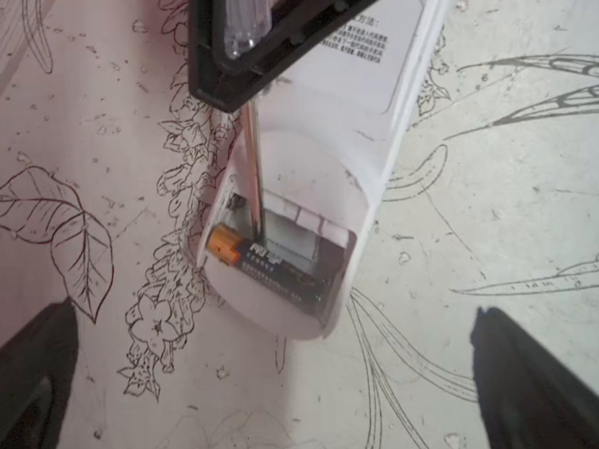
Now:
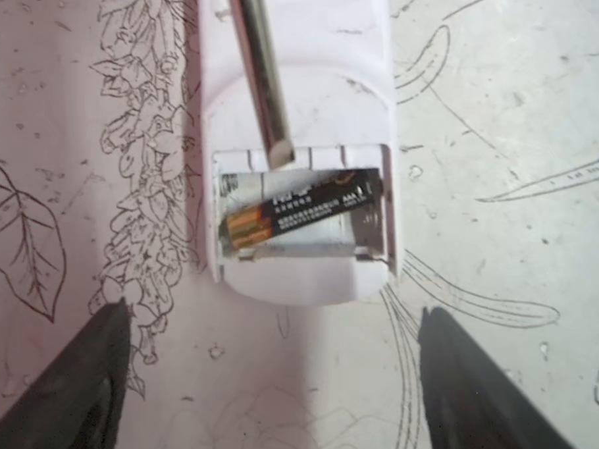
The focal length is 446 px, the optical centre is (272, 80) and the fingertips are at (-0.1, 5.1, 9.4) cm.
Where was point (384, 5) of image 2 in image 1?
[405, 121]
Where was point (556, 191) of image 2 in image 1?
[515, 295]
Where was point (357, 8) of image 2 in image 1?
[379, 119]
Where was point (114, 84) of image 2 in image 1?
[175, 141]
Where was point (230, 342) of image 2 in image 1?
[234, 368]
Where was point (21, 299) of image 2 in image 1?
[72, 300]
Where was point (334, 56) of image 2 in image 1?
[343, 148]
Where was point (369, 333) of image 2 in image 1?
[348, 382]
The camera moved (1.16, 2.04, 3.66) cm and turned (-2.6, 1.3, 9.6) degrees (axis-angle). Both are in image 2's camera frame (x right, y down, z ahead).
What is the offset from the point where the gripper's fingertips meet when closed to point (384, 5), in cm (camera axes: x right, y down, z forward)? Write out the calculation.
Same point in image 1: (405, 121)
Lens distortion: small, but non-square pixels can throw off triangulation
Depth by eye ~ 12.7 cm
Right of the camera = (x - centre x) * depth / focal length = (384 - 272) * 12.7 / 446 = 3.2 cm
Down from the camera = (y - centre y) * depth / focal length = (5 - 80) * 12.7 / 446 = -2.1 cm
Offset = (right, down, depth) - fingertips = (3.2, -2.1, 12.7) - (-0.1, 5.1, 9.4) = (3.3, -7.2, 3.3) cm
Between the fingers? no
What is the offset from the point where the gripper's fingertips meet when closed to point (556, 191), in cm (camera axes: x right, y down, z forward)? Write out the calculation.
Same point in image 1: (515, 295)
Lens distortion: small, but non-square pixels can throw off triangulation
Depth by eye ~ 13.5 cm
Right of the camera ~ 8.7 cm
Down from the camera ~ 3.2 cm
Offset = (right, down, depth) - fingertips = (8.7, 3.2, 13.5) - (-0.1, 5.1, 9.4) = (8.8, -1.9, 4.1) cm
Between the fingers? no
